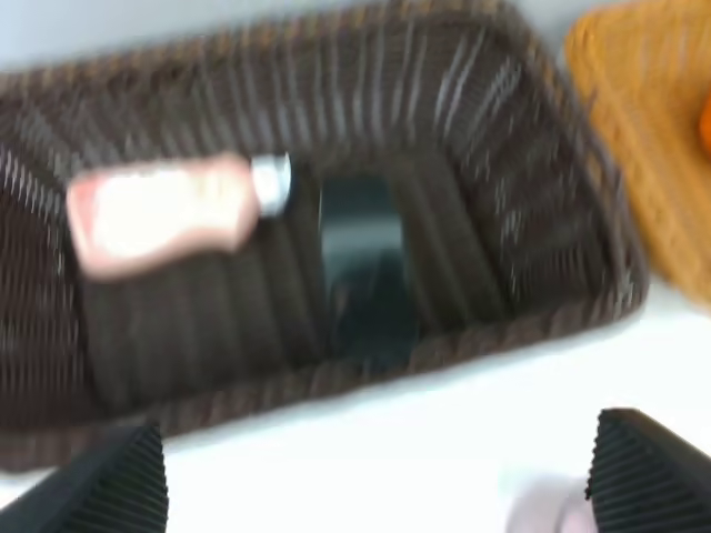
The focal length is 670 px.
Q: What is the Euclidean distance between the point at column 343, row 29 and the basket wall at column 534, row 167? Give it in mm.
A: 128 mm.
Q: Guess how far the basket wall at column 534, row 167 is from the lens. Give it in mm.
A: 374 mm.
Q: How far from the camera would you say the point at column 266, row 107 is? Give it in mm.
A: 384 mm.
Q: Estimate the distance between the camera and the point at column 538, row 255. Give it in mm.
A: 373 mm.
Q: Range to the point at column 343, row 29? Give it in mm.
A: 359 mm.
Q: Estimate depth: the point at column 351, row 172. Give it in mm.
A: 408 mm.
